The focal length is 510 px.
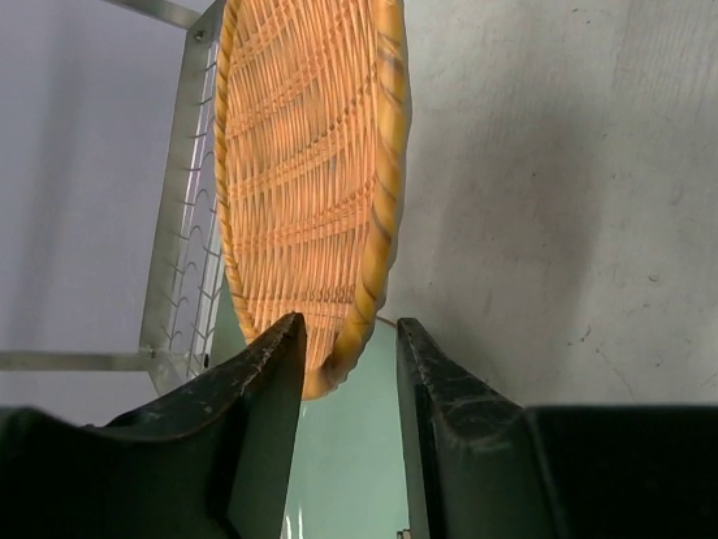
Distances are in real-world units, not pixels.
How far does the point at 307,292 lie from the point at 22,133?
55.5 cm

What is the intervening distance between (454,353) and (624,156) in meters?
0.120

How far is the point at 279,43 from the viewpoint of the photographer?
0.195m

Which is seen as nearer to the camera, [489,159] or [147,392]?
[489,159]

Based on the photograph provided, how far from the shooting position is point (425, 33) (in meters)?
0.309

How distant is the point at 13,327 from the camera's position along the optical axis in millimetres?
591

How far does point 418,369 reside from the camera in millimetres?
102

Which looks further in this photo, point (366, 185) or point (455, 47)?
point (455, 47)

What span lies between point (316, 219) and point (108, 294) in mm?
551

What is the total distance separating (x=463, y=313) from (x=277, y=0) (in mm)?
161

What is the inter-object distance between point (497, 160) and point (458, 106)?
0.048 m

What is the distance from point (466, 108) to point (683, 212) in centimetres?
13.2

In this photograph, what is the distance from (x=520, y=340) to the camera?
0.223m

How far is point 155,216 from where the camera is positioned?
0.650 metres

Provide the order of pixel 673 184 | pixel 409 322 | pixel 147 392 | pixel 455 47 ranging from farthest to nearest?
pixel 147 392
pixel 455 47
pixel 673 184
pixel 409 322

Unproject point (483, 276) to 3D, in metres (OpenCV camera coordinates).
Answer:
(0.060, 0.003, 0.246)

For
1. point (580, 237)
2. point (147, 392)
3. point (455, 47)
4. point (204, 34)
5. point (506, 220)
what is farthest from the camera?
point (147, 392)

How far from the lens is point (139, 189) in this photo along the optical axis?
0.638m

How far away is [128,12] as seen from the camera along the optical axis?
0.599m

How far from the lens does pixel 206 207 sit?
0.518 metres

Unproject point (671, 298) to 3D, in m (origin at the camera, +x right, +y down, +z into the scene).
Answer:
(0.106, 0.010, 0.170)

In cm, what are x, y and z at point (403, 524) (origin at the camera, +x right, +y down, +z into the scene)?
(2.4, 13.3, 26.5)

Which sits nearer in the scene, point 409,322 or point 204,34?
point 409,322
